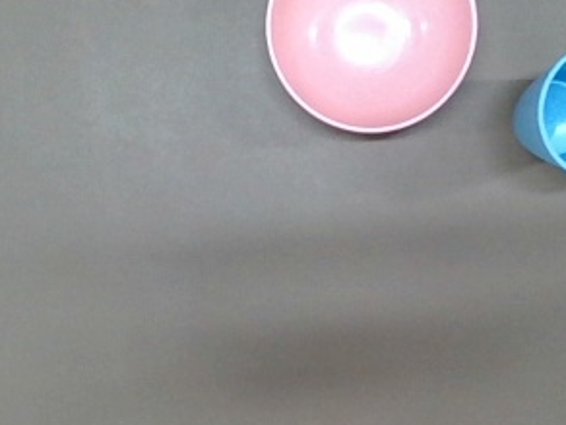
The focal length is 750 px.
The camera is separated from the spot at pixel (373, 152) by 54.2 centimeters.
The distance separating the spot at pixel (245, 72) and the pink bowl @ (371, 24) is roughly 9.5 centimeters.
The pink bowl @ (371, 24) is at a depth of 52.2 centimeters.
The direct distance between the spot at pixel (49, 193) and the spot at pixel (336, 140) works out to 21.2 centimeters.
